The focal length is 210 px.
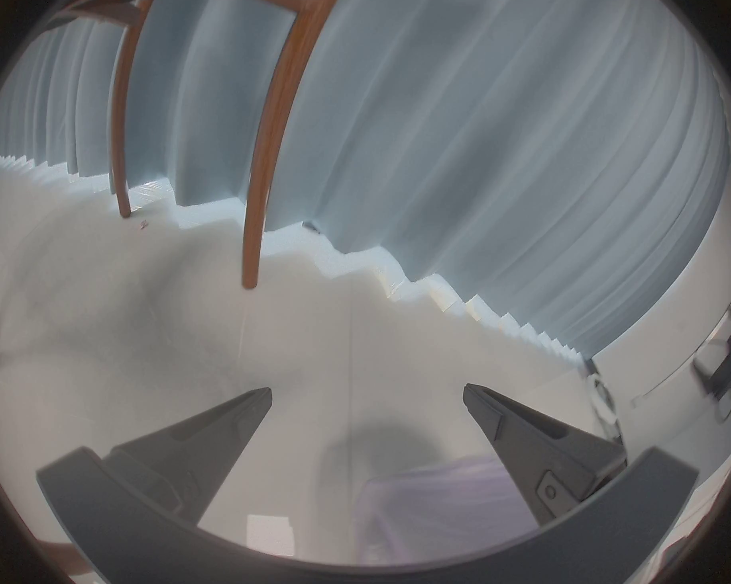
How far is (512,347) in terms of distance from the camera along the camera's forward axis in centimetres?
63.5

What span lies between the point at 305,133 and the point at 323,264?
0.897ft

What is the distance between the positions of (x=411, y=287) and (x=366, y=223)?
0.242 m

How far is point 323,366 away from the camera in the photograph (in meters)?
0.310

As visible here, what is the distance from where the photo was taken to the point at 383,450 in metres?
0.263

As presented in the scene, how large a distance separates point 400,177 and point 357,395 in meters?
0.374

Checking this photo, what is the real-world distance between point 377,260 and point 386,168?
27.9cm

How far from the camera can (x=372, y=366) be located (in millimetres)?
351

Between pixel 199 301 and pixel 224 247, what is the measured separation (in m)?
0.137

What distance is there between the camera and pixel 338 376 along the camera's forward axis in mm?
310

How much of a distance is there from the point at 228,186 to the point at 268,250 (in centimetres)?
18.2

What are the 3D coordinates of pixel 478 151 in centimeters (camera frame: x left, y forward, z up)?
(-21.5, 31.2, 26.4)

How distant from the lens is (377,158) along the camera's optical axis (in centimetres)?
29.3

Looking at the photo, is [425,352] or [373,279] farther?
[373,279]

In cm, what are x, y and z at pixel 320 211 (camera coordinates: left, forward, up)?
(10.0, 43.6, 18.0)

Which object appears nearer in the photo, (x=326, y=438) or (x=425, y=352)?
(x=326, y=438)

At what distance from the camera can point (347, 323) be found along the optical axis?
38.6 centimetres

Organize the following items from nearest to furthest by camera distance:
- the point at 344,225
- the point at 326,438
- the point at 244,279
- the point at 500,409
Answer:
the point at 500,409 < the point at 326,438 < the point at 244,279 < the point at 344,225

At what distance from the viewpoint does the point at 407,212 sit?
0.433 m

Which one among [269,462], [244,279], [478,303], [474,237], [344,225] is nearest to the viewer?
[269,462]

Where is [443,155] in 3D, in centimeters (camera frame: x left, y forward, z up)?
(-15.3, 34.3, 26.5)

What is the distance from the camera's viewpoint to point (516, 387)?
506 mm
